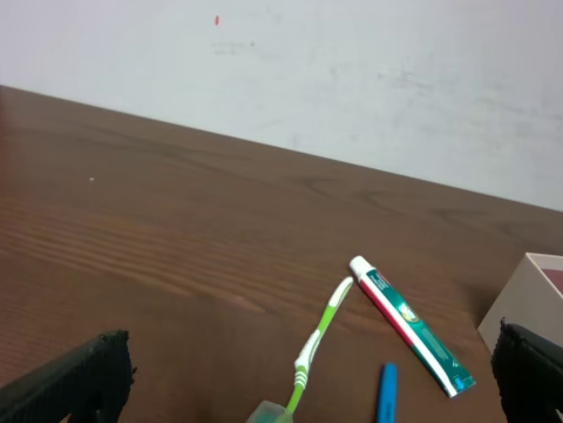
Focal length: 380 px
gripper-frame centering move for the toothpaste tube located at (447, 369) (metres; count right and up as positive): (0.110, -0.167)
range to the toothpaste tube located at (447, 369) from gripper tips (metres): 0.244
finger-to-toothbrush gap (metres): 0.197
